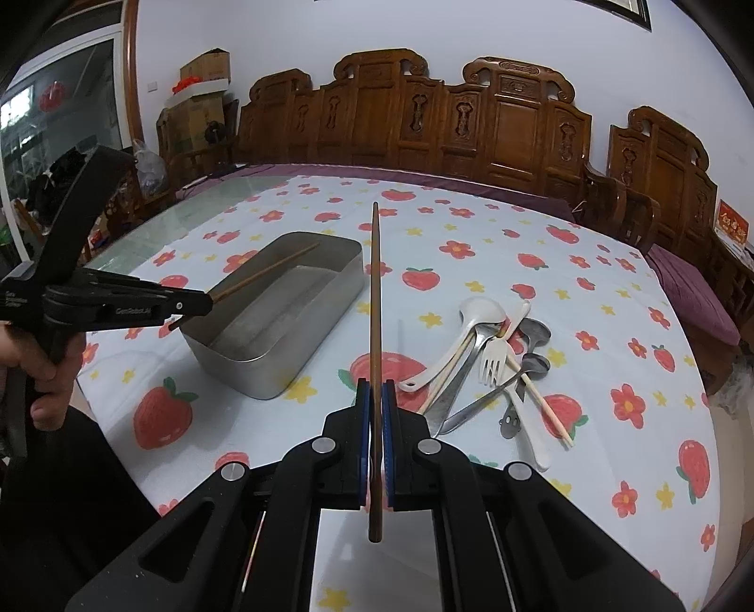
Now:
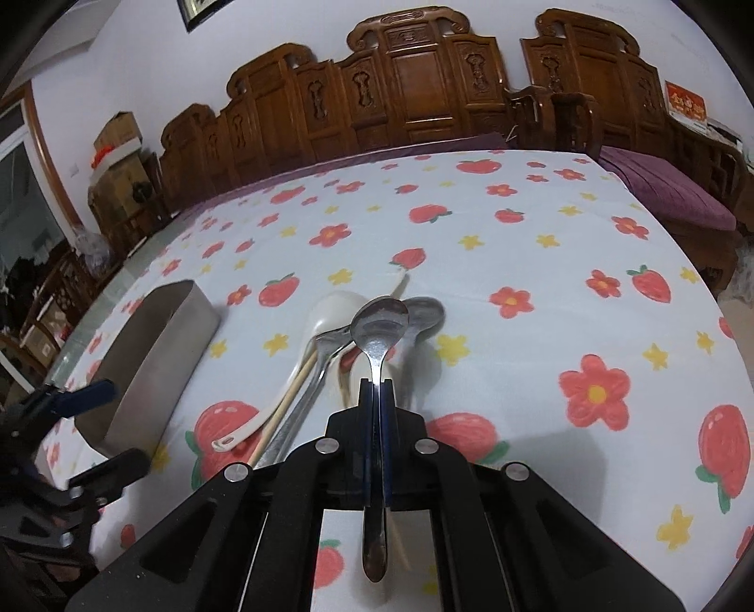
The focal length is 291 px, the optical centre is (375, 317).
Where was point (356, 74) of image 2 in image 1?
[461, 103]
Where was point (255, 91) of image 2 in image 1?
[361, 81]
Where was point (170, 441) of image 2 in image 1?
[315, 375]
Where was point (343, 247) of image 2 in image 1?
[471, 264]
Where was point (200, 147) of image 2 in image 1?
[288, 112]
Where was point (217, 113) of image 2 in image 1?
[316, 87]
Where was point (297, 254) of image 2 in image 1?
[429, 254]
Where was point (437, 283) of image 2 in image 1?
[544, 314]
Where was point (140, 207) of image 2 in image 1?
[208, 146]
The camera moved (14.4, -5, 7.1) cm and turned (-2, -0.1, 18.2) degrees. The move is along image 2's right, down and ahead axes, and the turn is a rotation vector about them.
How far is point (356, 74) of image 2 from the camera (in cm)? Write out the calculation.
Match in image 1: (461, 103)
Lens distortion: too large to triangulate
Depth by eye ≈ 91.2 cm
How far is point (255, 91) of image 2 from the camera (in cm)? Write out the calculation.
Match in image 1: (361, 81)
Lens distortion: too large to triangulate
Depth by eye ≈ 102.9 cm
